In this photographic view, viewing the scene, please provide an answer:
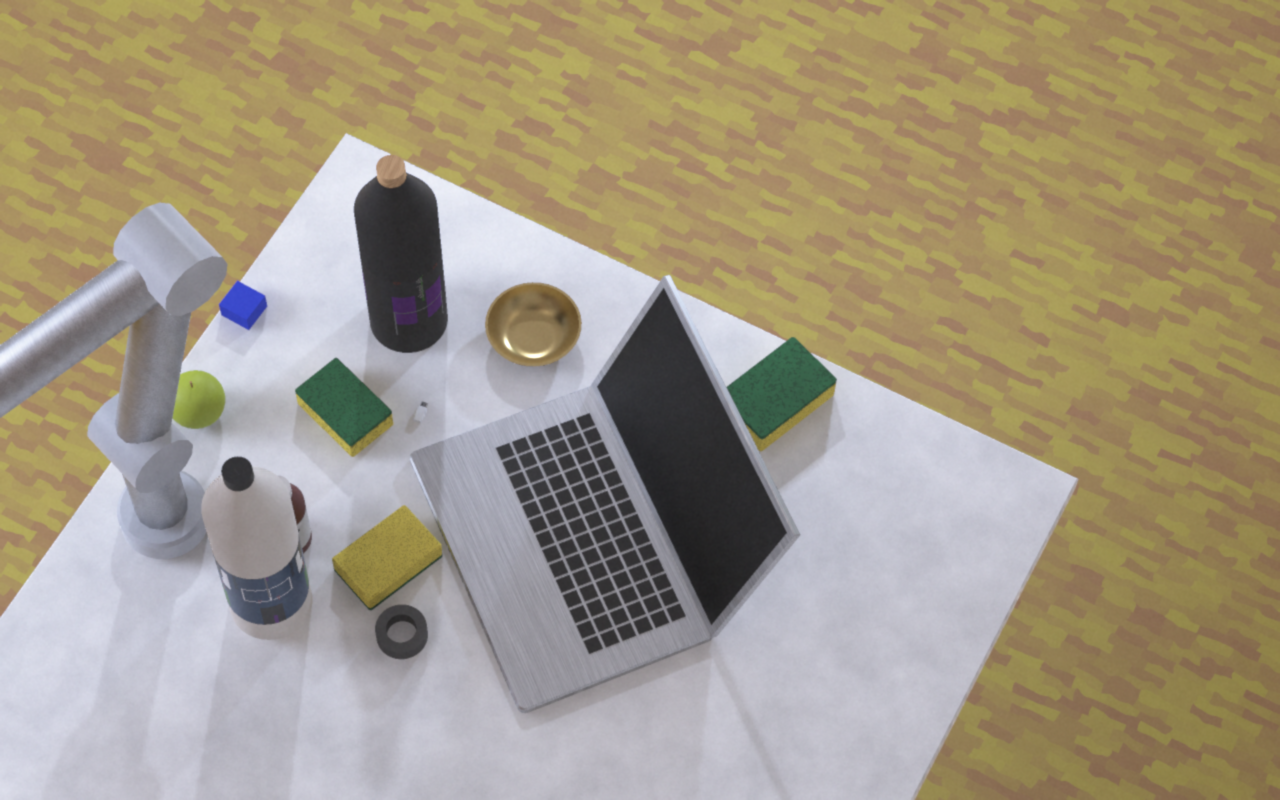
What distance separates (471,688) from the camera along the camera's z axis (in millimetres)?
2785

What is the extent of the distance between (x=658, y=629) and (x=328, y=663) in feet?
1.14

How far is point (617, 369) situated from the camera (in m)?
2.89

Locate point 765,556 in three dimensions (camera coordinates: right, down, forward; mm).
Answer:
(127, 159, 2705)

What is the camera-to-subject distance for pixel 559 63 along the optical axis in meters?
4.06

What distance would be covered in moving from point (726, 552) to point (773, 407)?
216 mm

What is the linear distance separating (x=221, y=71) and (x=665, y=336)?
4.809ft

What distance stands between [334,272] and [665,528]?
1.631 feet

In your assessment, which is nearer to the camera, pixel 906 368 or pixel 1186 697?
pixel 1186 697

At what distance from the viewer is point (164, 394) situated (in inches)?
102.99

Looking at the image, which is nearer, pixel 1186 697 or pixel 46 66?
pixel 1186 697

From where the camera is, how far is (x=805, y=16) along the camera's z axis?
4.11 meters

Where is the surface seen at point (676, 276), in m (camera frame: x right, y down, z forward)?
(0.053, -0.180, 3.888)

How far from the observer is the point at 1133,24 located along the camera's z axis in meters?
4.12

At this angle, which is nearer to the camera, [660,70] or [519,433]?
[519,433]

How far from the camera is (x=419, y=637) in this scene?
2.79 metres

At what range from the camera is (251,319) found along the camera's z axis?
297.4 centimetres
